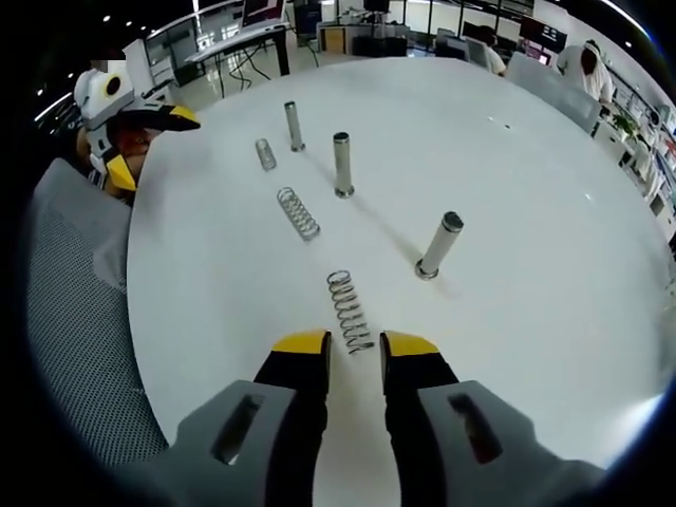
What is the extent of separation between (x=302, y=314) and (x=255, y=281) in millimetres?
45

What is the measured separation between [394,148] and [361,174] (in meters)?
0.072

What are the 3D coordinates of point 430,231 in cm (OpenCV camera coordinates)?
(6.9, -1.0, 17.4)

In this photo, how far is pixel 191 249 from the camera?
17.1cm

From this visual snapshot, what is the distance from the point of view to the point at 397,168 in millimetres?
227

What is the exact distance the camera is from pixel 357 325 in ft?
0.434

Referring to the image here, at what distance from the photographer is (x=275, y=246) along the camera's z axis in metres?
0.170

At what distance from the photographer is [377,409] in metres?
0.101

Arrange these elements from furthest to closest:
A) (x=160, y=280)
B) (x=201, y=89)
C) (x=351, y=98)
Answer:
1. (x=201, y=89)
2. (x=351, y=98)
3. (x=160, y=280)

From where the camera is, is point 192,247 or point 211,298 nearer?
point 211,298

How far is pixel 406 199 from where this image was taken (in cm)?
19.8

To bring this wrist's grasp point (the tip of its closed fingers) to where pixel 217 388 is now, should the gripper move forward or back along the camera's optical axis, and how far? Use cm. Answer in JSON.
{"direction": "back", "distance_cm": 2.1}

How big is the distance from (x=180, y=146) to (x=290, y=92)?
260mm

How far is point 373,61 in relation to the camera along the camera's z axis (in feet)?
1.737

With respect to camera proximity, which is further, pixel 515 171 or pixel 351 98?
pixel 351 98

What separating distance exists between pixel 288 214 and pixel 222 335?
11.3 centimetres

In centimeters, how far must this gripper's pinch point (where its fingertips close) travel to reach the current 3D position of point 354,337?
0.6

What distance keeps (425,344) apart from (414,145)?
0.246m

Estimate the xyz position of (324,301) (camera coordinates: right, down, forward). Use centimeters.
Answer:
(-1.4, 3.7, 14.3)

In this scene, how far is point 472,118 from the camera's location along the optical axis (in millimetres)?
333

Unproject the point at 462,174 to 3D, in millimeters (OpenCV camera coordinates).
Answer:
(132, -79, 223)

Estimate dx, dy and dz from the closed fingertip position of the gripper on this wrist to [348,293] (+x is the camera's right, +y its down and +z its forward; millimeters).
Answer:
(-3, -29, 20)

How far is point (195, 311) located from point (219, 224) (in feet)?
0.283

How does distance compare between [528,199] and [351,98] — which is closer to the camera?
[528,199]

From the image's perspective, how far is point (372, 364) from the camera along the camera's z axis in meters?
0.117

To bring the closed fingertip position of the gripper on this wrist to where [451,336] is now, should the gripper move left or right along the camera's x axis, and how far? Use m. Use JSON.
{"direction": "right", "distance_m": 0.064}

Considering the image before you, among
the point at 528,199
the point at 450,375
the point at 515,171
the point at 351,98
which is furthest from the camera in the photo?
the point at 351,98
